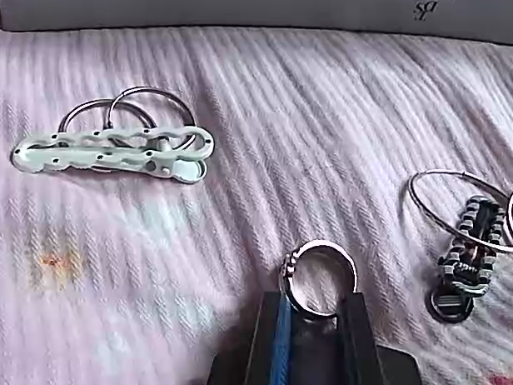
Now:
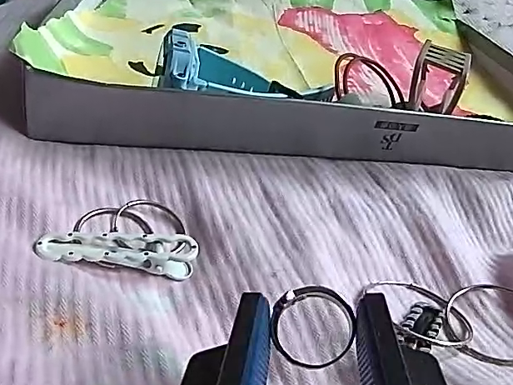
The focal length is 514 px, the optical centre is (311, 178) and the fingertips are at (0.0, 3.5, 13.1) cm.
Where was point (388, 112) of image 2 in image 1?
out of view
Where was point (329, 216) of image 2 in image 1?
[363, 95]
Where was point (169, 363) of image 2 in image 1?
[190, 314]
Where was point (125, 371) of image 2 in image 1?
[138, 325]
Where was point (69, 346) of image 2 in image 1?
[65, 291]
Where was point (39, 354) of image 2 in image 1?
[29, 305]
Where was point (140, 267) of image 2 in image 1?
[143, 170]
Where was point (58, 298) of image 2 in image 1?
[46, 228]
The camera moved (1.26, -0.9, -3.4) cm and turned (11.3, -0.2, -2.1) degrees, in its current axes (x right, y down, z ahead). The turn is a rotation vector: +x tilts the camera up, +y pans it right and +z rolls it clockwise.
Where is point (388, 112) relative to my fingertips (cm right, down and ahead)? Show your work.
Match in image 1: out of view, so can't triangulate
Depth by eye ≈ 24.5 cm
Right of the camera = (x − centre x) × depth / focal length = (388 − 311) × 24.5 / 514 = 3.7 cm
Down from the camera = (y − centre y) × depth / focal length = (112 − 178) × 24.5 / 514 = -3.1 cm
From the fingertips = (right, down, depth) − fingertips = (3.7, -3.1, 24.5) − (0.0, 3.5, 13.1) = (3.7, -6.6, 11.4) cm
Between the fingers? no
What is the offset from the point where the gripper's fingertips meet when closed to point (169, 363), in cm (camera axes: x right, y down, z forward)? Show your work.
Match in image 1: (190, 314)
Lens distortion: too large to triangulate
Depth by eye ≈ 13.5 cm
Right of the camera ≈ -4.0 cm
Down from the camera ≈ 5.2 cm
From the fingertips = (right, down, depth) − fingertips = (-4.0, 5.2, 13.5) − (0.0, 3.5, 13.1) = (-4.0, 1.7, 0.4) cm
Between the fingers? no
